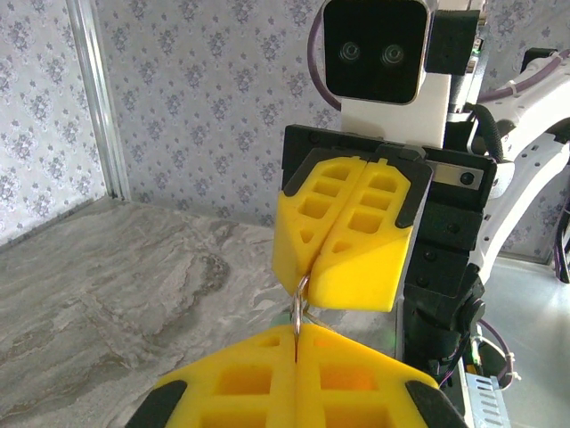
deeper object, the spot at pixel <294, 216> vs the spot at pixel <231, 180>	spot at pixel <231, 180>
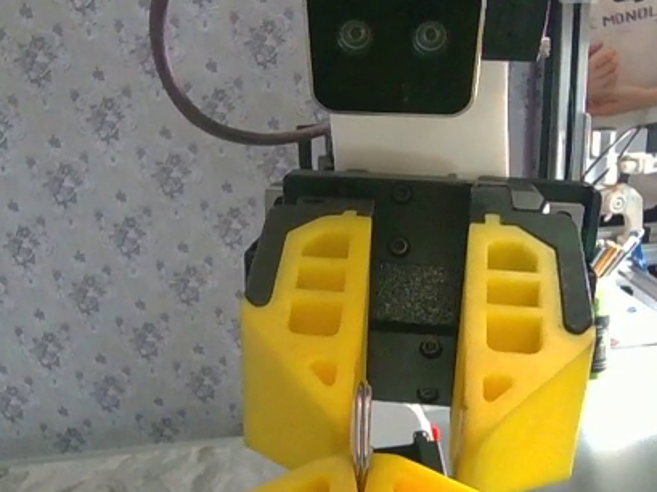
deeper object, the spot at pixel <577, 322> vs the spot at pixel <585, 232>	spot at pixel <585, 232>
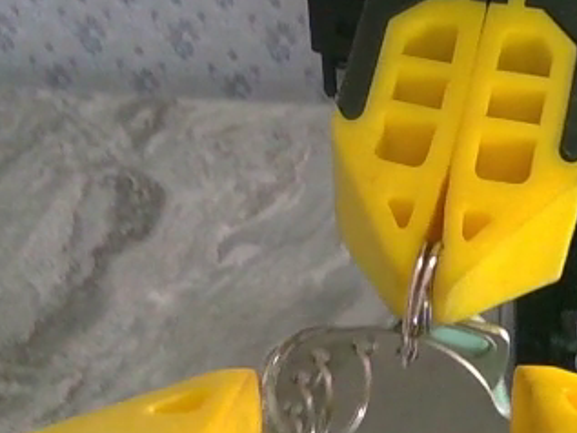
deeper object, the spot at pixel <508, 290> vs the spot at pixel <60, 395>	spot at pixel <60, 395>
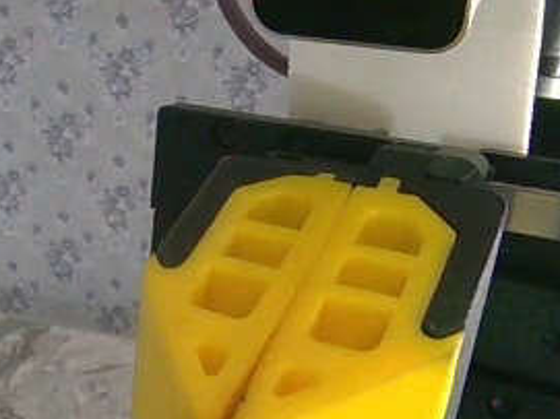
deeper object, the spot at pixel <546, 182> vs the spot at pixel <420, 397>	spot at pixel <546, 182>
